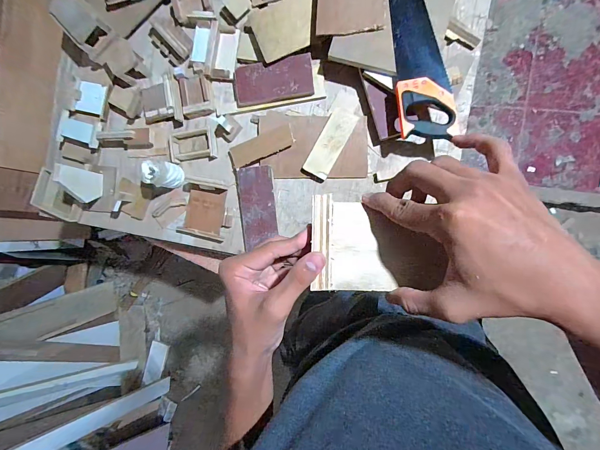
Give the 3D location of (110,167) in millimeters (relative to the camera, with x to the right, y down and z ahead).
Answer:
(-549, -167, 860)

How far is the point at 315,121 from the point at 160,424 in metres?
1.856

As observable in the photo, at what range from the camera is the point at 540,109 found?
120.3 cm

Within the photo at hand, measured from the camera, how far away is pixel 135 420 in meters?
1.565

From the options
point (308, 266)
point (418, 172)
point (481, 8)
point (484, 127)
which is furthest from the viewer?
point (484, 127)

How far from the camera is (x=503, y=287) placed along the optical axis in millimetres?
196

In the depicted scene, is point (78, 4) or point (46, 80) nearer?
point (78, 4)

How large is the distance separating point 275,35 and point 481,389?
79.7 centimetres

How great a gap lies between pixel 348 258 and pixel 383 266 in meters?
0.031

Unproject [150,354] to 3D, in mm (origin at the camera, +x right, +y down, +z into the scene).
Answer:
(-842, 732, 1674)

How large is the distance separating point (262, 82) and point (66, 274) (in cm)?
167.1

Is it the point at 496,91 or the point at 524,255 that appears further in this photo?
the point at 496,91

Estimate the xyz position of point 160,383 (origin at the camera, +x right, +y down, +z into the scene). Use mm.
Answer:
(-783, 886, 1665)

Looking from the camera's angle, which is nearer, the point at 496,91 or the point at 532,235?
the point at 532,235

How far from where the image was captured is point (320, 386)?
0.998 ft

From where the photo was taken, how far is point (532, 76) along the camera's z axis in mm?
1217

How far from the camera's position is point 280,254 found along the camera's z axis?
281 millimetres

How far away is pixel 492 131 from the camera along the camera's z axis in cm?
123.3

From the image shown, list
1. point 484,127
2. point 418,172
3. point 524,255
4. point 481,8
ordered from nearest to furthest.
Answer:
1. point 524,255
2. point 418,172
3. point 481,8
4. point 484,127

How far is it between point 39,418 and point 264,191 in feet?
5.833

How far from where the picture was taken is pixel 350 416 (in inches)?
10.22

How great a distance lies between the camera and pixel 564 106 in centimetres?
119.0

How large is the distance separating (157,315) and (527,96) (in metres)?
2.067
